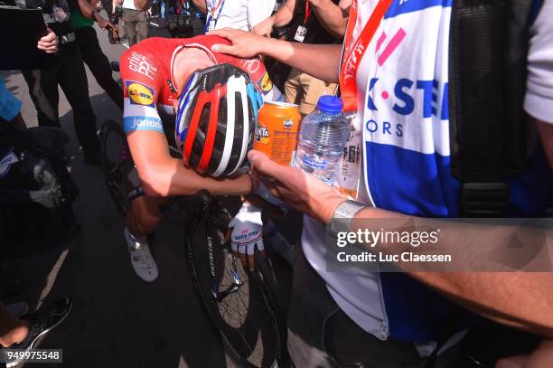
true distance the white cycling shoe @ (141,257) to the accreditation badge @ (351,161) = 96.5 centimeters.
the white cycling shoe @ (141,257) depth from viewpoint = 132.9 centimeters.
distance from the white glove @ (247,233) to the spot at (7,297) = 90.0 centimeters.
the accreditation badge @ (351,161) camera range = 62.5 centimeters.
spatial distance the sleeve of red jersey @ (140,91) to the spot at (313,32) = 81.2 centimeters.
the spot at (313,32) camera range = 149.4 centimeters.
